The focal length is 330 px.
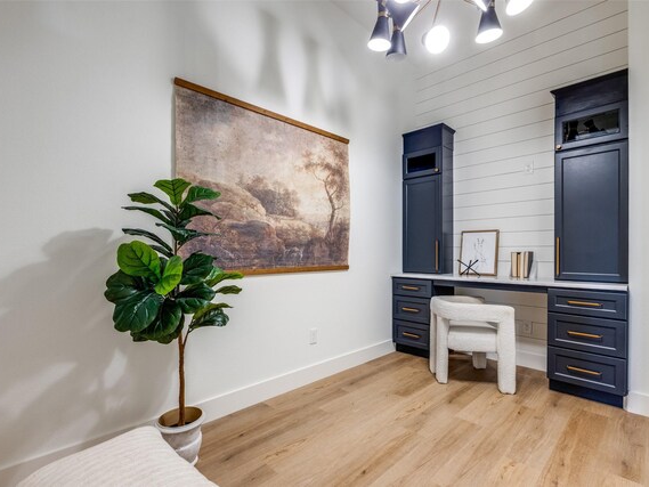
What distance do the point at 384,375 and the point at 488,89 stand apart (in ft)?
10.1

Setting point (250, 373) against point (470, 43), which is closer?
point (250, 373)

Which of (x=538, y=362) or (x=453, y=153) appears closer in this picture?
(x=538, y=362)

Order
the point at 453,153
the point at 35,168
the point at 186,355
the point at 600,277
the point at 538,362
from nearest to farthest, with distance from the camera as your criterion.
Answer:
the point at 35,168
the point at 186,355
the point at 600,277
the point at 538,362
the point at 453,153

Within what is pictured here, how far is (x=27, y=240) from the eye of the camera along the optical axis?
1.49 meters

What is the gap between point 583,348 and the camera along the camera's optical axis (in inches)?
97.7

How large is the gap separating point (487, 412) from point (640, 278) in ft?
4.57

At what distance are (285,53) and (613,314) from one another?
3.08m

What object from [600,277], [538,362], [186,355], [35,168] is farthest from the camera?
[538,362]

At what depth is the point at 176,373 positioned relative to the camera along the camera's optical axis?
199 centimetres

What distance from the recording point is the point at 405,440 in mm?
1932

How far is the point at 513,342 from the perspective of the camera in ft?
8.50

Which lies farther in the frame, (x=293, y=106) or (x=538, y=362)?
(x=538, y=362)

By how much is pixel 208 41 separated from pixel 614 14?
10.8 ft

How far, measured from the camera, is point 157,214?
1.55 m

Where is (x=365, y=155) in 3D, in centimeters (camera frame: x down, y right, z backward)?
(-89, 41, -335)

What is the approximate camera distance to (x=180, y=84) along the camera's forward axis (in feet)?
6.51

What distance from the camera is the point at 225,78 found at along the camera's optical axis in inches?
87.6

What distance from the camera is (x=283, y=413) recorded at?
2227mm

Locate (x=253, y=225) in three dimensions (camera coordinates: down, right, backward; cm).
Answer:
(-13, -52, -235)

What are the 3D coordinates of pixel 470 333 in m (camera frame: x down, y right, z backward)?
(0.74, 1.19, -2.73)

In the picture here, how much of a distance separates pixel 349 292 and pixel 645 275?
2127 millimetres

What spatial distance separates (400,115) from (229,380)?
10.8 ft
